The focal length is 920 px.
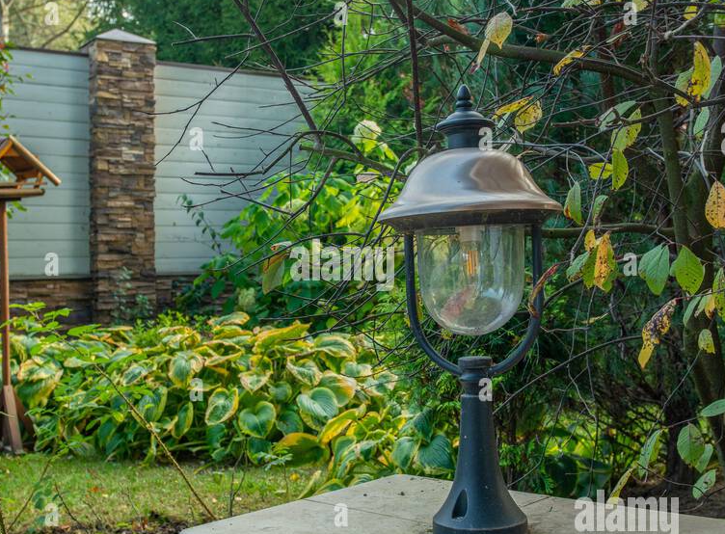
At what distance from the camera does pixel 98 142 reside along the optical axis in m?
8.61

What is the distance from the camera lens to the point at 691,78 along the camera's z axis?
195cm

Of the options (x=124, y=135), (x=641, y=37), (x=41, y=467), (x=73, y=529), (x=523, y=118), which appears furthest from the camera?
(x=124, y=135)

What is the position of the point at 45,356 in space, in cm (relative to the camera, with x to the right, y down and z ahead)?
(-213, 60, 615)

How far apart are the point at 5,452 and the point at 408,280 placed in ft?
13.3

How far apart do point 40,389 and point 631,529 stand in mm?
4347

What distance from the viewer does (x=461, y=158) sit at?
7.01 feet

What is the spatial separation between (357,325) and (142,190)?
615cm

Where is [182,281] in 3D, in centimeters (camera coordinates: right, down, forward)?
(-178, 15, 911)

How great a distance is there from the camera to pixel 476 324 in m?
2.27

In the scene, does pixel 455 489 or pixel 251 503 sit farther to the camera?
pixel 251 503

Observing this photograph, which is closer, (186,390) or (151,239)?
(186,390)

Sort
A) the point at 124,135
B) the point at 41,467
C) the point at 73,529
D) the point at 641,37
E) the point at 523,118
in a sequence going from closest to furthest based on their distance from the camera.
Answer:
the point at 523,118, the point at 641,37, the point at 73,529, the point at 41,467, the point at 124,135

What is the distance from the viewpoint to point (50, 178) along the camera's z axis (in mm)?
5960

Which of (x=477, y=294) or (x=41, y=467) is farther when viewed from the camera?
(x=41, y=467)

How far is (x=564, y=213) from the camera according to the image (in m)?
2.21

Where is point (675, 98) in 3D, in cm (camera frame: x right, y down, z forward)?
(86, -46, 257)

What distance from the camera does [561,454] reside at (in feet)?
11.9

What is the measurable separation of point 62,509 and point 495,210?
116 inches

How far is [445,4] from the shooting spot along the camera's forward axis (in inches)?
183

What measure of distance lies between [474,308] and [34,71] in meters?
7.26

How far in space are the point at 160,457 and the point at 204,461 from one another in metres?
0.27

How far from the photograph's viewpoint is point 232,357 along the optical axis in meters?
5.60
